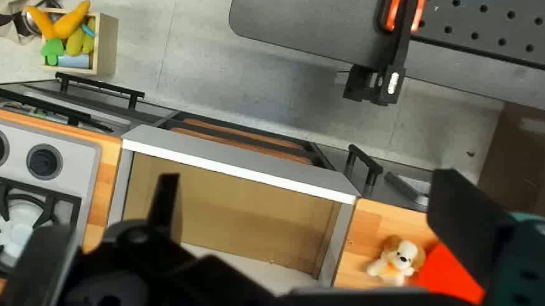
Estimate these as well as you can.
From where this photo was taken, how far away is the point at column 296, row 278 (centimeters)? It's 72.0 cm away.
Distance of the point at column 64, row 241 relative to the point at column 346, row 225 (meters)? Close to 0.578 m.
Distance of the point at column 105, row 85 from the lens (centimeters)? Looks like 99.3 cm.
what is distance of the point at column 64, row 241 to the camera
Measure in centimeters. It's 10.5 cm away.
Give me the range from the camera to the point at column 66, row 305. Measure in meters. Maybe 0.098 m.
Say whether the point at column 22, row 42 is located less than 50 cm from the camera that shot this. no
